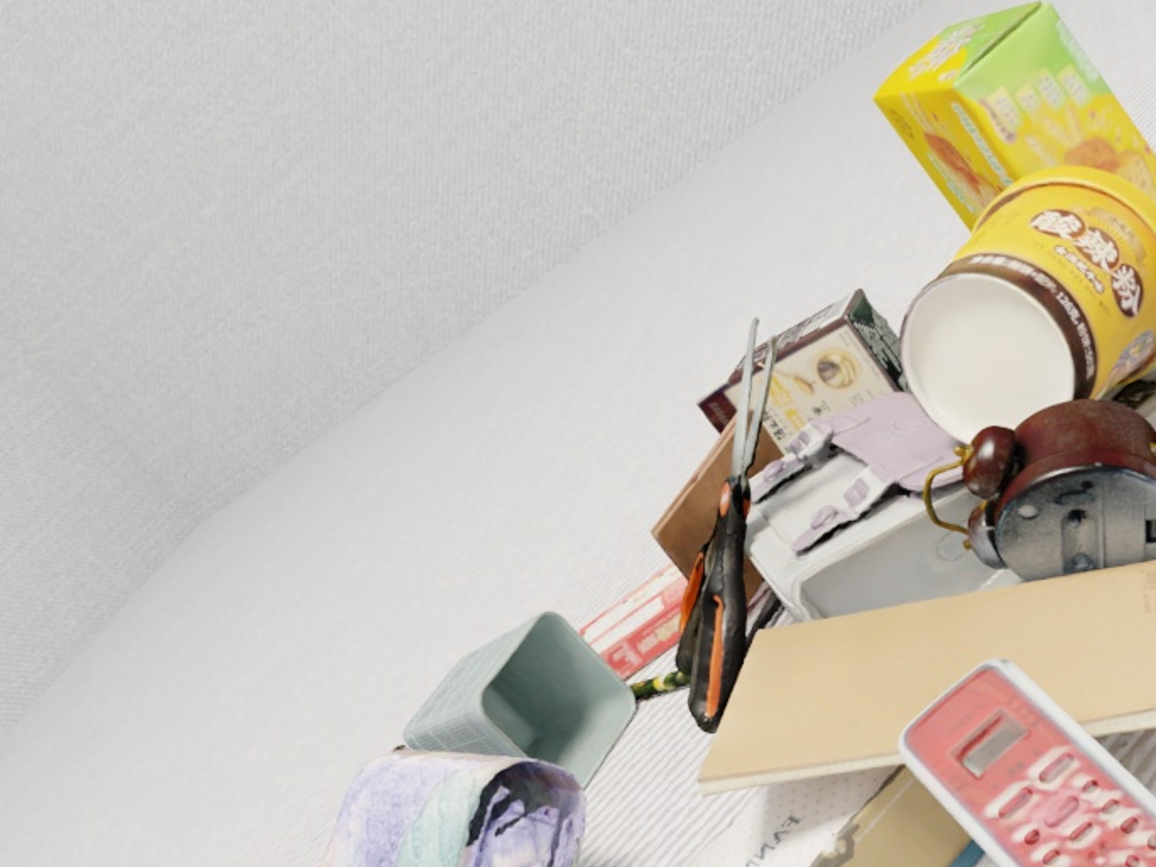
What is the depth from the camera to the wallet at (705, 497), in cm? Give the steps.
Edge pixels: (733, 418), (681, 575)
True size across the line of sight ≈ 10.2 cm
Apparent size = √((733 − 681)² + (575 − 418)²) = 165 px
Focal length ≈ 1550 px
Distance from the camera = focal length × true size ÷ apparent size = 1550 × 10.2 ÷ 165 = 95.8 cm
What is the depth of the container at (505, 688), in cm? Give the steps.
Edge pixels: (555, 612), (440, 752)
True size across the line of sight ≈ 11.4 cm
Apparent size = √((555 − 440)² + (752 − 612)²) = 181 px
Distance from the camera = focal length × true size ÷ apparent size = 1550 × 11.4 ÷ 181 = 97.6 cm
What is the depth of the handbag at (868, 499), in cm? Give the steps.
Edge pixels: (750, 533), (953, 460)
True size across the line of sight ≈ 11.8 cm
Apparent size = √((953 − 750)² + (533 − 460)²) = 216 px
Distance from the camera = focal length × true size ÷ apparent size = 1550 × 11.8 ÷ 216 = 84.7 cm
